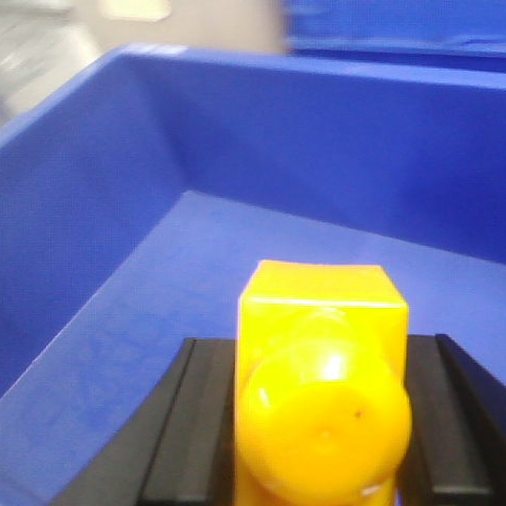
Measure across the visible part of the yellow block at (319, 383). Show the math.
Actual span ~ 2.9 cm
Opposite edges: (235, 383), (402, 384)
Span in the image = sqrt((402 - 235)**2 + (384 - 383)**2) = 167 px
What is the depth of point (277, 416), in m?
0.08
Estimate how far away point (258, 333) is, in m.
0.10
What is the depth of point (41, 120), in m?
0.42
